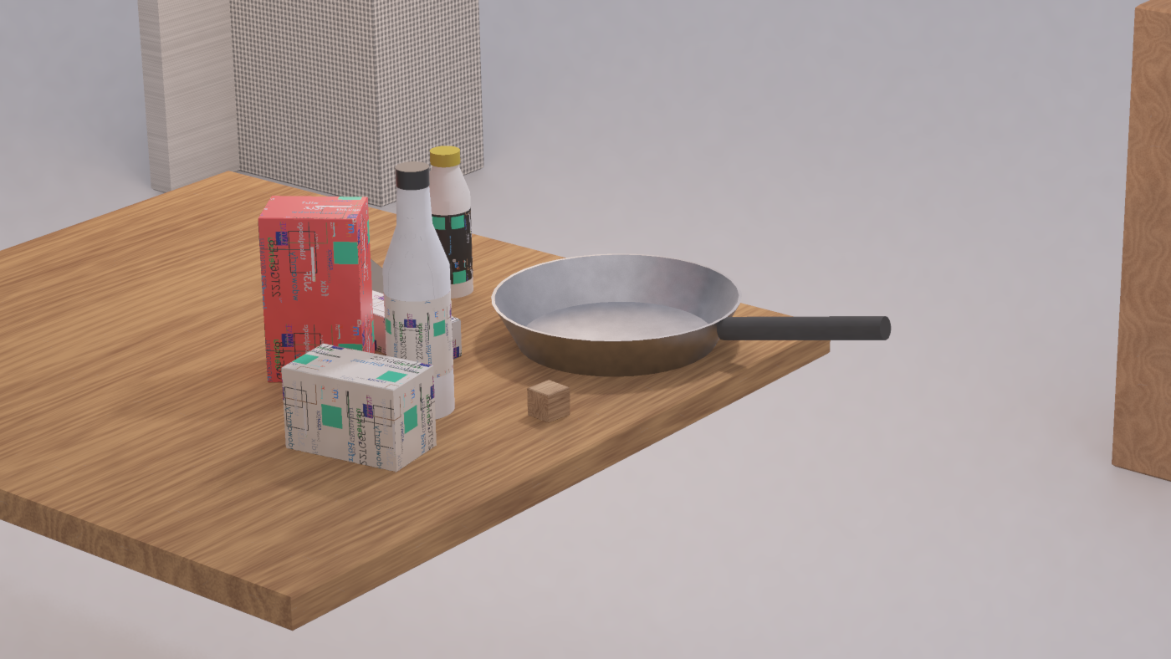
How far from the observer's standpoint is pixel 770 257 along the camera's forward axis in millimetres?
4862

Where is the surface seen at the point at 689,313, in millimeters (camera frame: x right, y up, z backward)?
(102, 16, -2900)

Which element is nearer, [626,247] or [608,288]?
[608,288]

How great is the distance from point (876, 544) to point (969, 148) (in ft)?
5.609

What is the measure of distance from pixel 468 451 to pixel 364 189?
258.1cm

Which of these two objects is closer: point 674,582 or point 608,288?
point 608,288

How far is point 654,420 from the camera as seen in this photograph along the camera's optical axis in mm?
2675

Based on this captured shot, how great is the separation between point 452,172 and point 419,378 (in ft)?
1.339

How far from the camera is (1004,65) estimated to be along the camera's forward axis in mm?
5893

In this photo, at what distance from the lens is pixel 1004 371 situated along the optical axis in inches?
172.28

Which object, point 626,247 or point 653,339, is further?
point 626,247

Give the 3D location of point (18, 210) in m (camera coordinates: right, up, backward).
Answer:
(-0.987, 0.208, -5.153)

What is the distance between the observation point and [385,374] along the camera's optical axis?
8.421 ft

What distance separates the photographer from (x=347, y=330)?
273.3 cm

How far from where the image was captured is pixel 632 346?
2727mm

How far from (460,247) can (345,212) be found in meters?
0.255

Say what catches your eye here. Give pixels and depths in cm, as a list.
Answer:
- box [314, 277]: 271.7 cm
- pan [643, 314]: 289.8 cm

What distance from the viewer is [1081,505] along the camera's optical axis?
392.9 cm
